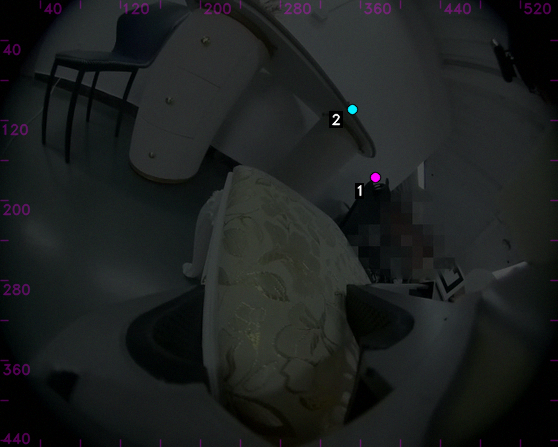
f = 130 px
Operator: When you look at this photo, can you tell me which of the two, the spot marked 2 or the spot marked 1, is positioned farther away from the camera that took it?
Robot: spot marked 1
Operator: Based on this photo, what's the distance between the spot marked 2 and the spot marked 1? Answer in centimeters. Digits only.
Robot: 132.3
